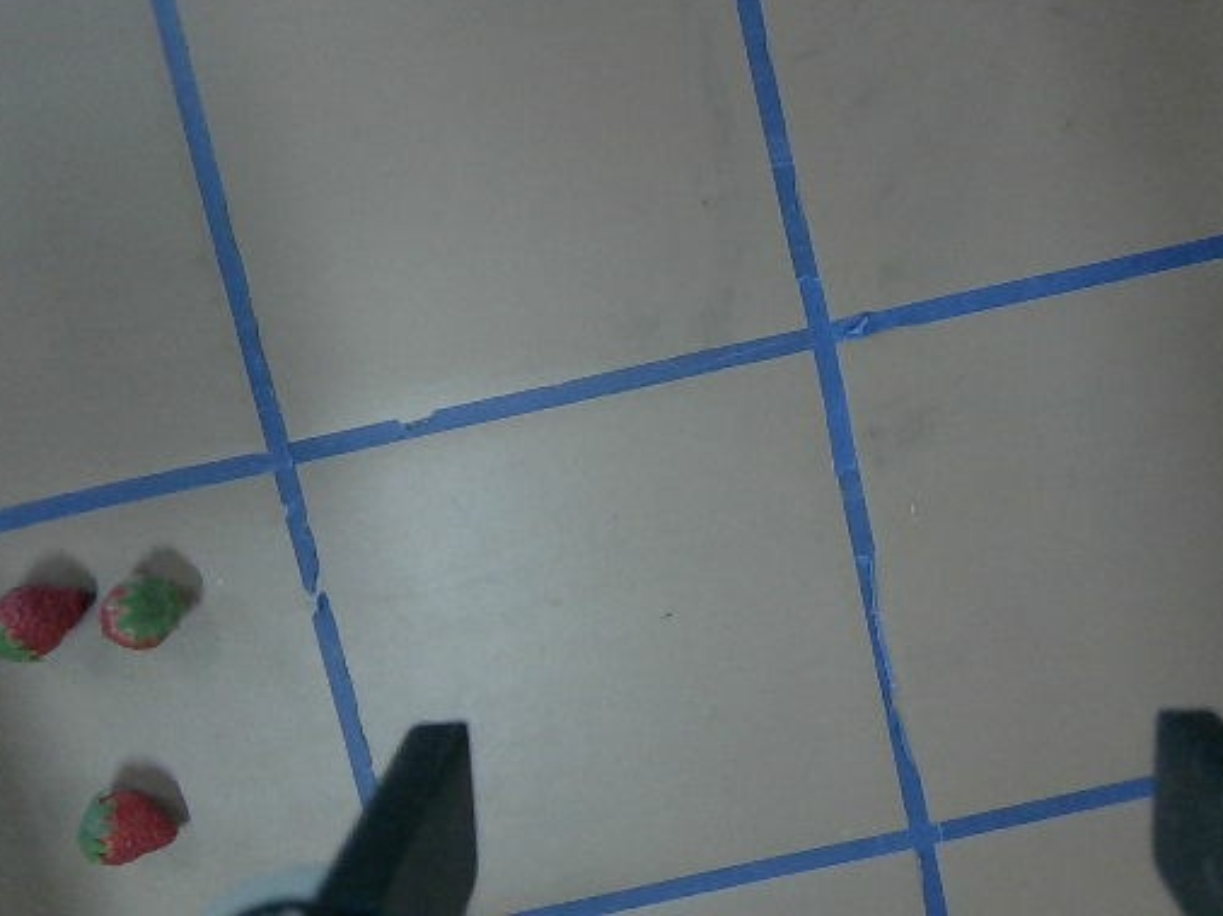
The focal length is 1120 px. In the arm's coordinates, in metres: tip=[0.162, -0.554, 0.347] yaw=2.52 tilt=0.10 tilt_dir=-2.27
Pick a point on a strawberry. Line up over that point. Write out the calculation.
Strawberry: at (32, 619)
Spot straight below the gripper: (752, 462)
Error right in the image ≈ -0.308 m
Error up in the image ≈ -0.056 m
Image right, in the arm's axes = (cos(yaw), sin(yaw)) = (cos(2.52), sin(2.52)) = (-0.813, 0.582)
Image up, in the arm's axes = (-sin(yaw), cos(yaw)) = (-0.582, -0.813)
Move = error right * image right + error up * image up = -0.308 * (-0.813, 0.582) + (-0.056) * (-0.582, -0.813) = (0.283, -0.134) m
Target = tip + move = (0.162, -0.554) + (0.283, -0.134) = (0.445, -0.688) m
Distance to move = sqrt(0.283^2 + (-0.134)^2) = 0.313 m
Already lined up (within 0.02 m)? 0.313 >= 0.02, so no
